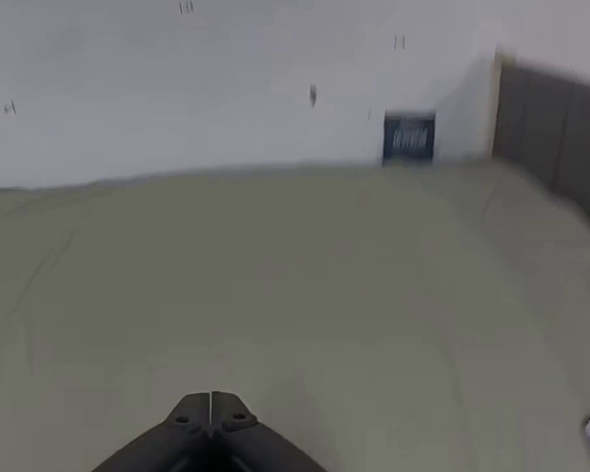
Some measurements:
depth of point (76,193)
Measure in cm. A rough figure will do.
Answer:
About 93 cm
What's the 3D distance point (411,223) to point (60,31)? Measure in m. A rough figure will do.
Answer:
About 1.10 m
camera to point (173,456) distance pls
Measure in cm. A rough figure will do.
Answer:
About 7 cm
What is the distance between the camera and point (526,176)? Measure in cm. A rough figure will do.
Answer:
About 91 cm
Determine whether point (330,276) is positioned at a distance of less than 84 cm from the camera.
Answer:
Yes
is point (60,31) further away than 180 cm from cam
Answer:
No
